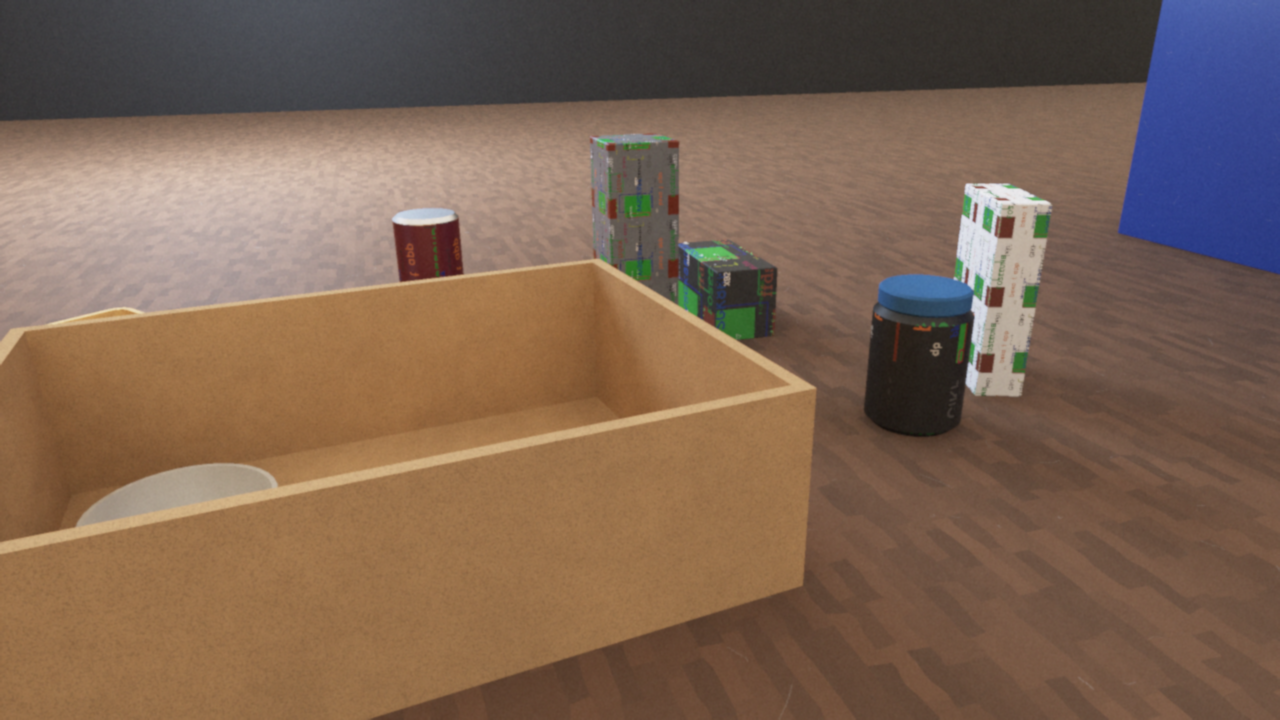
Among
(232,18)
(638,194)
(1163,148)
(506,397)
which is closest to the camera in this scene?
(506,397)

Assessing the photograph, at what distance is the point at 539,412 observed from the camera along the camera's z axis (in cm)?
68.8

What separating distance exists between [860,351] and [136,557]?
65.0 centimetres

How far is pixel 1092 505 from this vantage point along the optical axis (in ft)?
1.803

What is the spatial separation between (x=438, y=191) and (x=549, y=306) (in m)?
1.128

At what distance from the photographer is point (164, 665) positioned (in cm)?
33.6

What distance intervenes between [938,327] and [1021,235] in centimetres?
12.8

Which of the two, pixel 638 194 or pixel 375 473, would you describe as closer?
pixel 375 473

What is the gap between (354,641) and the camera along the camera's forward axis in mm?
368

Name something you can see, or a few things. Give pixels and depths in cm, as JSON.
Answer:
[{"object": "jar", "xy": [919, 354], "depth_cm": 61.7}]

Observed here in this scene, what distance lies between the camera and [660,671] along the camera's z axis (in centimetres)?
41.1

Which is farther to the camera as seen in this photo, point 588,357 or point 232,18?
point 232,18

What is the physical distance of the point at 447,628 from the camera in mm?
386

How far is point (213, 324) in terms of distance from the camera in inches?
22.61

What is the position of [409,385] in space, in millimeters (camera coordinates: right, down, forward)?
(-176, 19, 645)

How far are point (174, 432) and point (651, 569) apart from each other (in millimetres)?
371

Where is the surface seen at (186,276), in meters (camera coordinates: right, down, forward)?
(-0.597, -0.110, 1.111)

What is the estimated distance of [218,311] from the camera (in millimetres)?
573
